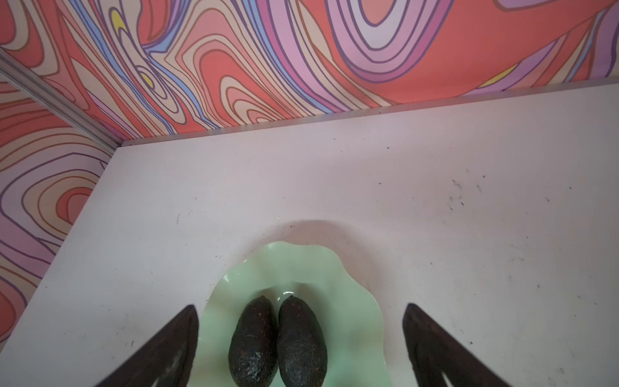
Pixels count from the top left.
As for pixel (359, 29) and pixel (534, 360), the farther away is pixel (359, 29).
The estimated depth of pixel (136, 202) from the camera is 49.4 centimetres.
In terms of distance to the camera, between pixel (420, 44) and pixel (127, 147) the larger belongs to pixel (127, 147).
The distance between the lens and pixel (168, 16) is 36.9 centimetres.
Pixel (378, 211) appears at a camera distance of 33.9 centimetres.
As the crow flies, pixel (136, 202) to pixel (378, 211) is 51.6 centimetres.
